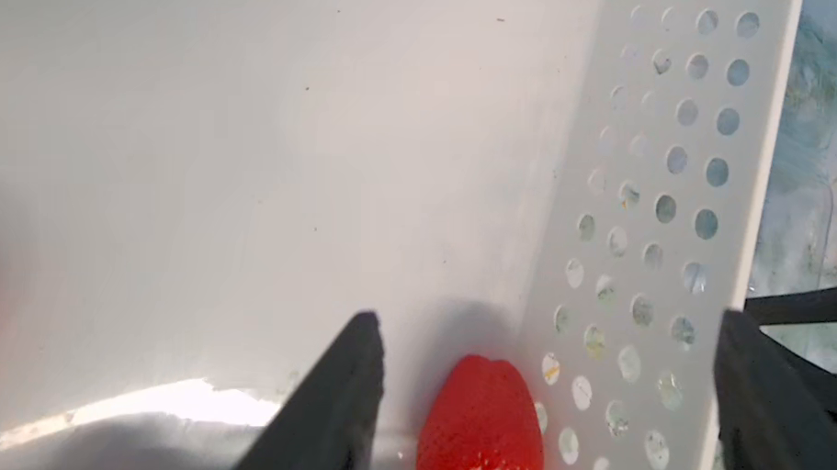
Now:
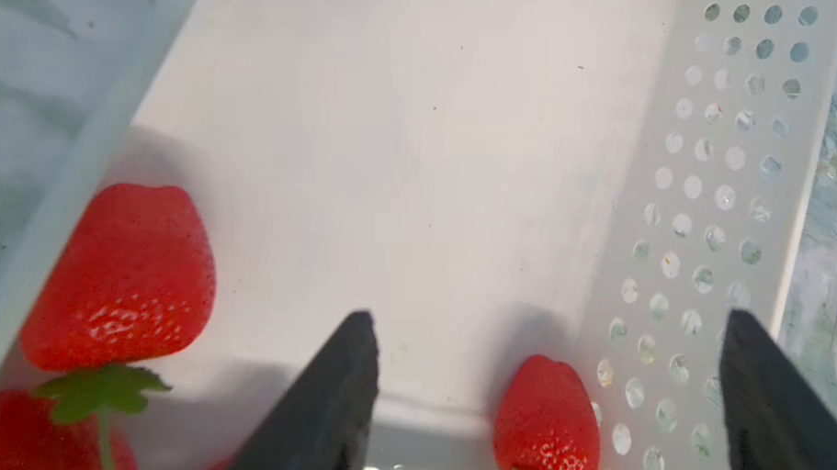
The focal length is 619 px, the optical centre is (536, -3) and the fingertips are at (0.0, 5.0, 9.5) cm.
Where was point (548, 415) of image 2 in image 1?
[477, 433]
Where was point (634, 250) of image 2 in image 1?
[578, 224]
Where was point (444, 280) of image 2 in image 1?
[342, 288]
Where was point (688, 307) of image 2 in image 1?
[637, 290]
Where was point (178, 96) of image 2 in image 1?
out of view
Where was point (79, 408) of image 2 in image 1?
out of view
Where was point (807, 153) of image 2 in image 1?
[768, 100]
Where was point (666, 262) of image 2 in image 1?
[613, 237]
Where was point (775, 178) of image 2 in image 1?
[733, 132]
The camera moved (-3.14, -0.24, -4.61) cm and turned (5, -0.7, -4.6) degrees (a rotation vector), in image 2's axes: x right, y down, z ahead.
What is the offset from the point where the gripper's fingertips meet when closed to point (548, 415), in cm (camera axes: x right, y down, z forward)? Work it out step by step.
In image 1: (477, 433)
Lens distortion: small
Corrected for the turn = (477, 433) rotated by (-5, 0.7, 4.6) degrees = (441, 512)
Shift in x = 441 - 548 = -107 px
Pixels from centre = 441 - 536 = -95 px
Depth = (focal length * move right - pixels from centre * move ahead) / shift = (619 * (-3.14) - (-95) * (-4.61)) / (-107) = (-1943.66 - 437.95) / (-107) = -2381.61 / (-107) = 22.3 cm
Right of the camera: about 0.4 cm
Down from the camera: about 14.2 cm
Offset = (right, down, depth) - fingertips = (0.4, 14.2, 22.3) - (0.0, 5.0, 9.5) = (0.4, 9.2, 12.8) cm
Between the fingers? no
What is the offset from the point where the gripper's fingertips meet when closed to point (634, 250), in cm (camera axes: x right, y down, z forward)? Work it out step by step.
In image 1: (578, 224)
Lens distortion: small
Corrected for the turn = (578, 224) rotated by (-5, 0.7, 4.6) degrees = (566, 291)
Shift in x = 566 - 634 = -68 px
Pixels from centre = 566 - 536 = 30 px
Depth = (focal length * move right - pixels from centre * move ahead) / shift = (619 * (-3.14) - 30 * (-4.61)) / (-68) = (-1943.66 - (-138.3)) / (-68) = -1805.36 / (-68) = 26.5 cm
Right of the camera: about 4.2 cm
Down from the camera: about 10.2 cm
Offset = (right, down, depth) - fingertips = (4.2, 10.2, 26.5) - (0.0, 5.0, 9.5) = (4.2, 5.2, 17.0) cm
Between the fingers? no
